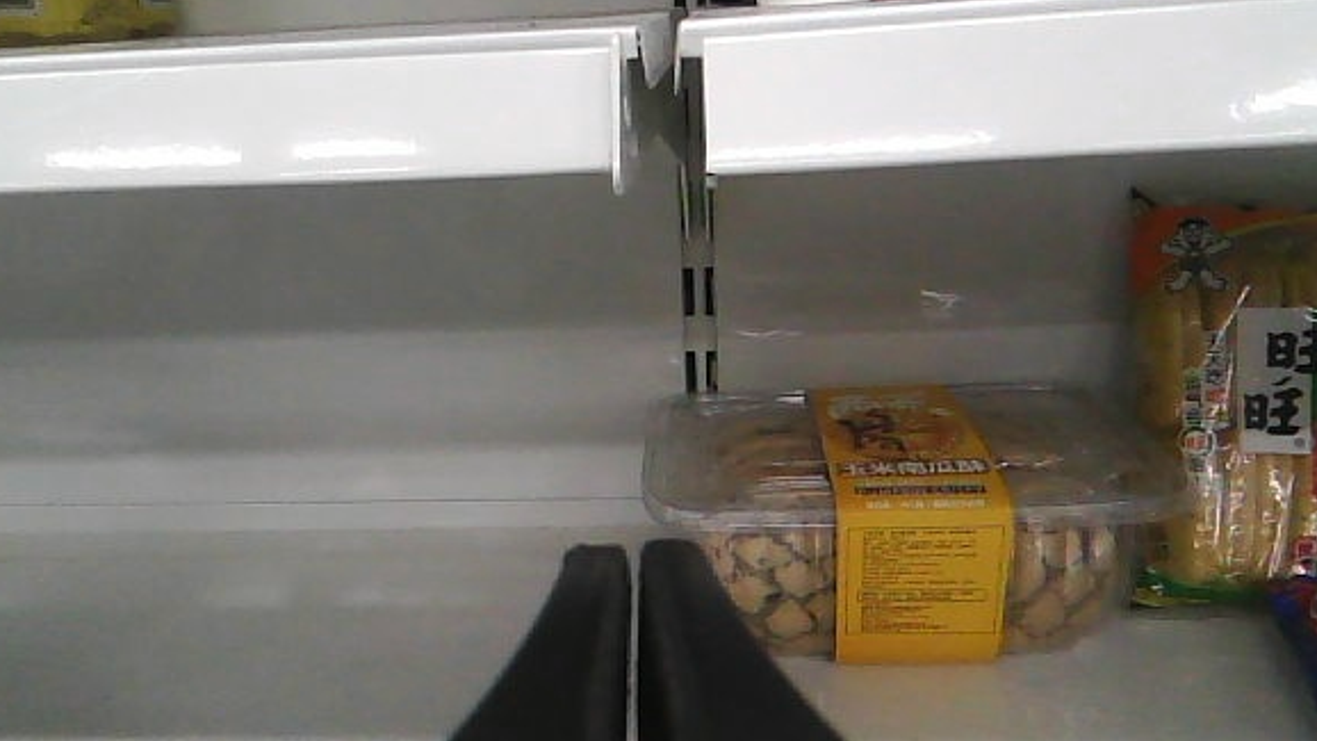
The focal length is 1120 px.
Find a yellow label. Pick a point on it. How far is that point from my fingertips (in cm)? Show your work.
Where the fingertips would meet: at (629, 623), depth ≈ 12.0 cm
Yellow label: at (901, 520), depth ≈ 48.0 cm
Forward = object depth − fingertip depth = 48.0 − 12.0 = 36.0 cm
Right of the fingertips ≈ 11.6 cm
Down from the fingertips ≈ 4.6 cm
Straight-line distance = √(forward² + right² + down²) = √(36.0² + 11.6² + 4.6²) = 38.1 cm
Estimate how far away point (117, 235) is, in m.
0.65
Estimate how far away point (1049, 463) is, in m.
0.51
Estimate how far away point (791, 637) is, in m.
0.53
